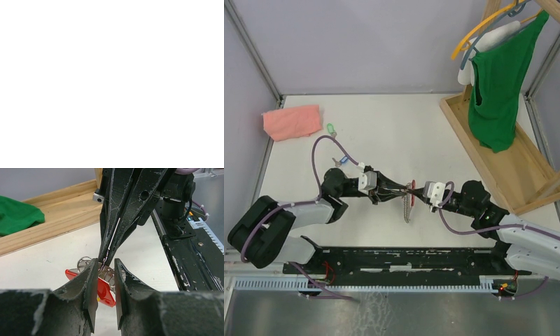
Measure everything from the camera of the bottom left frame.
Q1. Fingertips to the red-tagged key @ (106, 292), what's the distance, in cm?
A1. 3.9

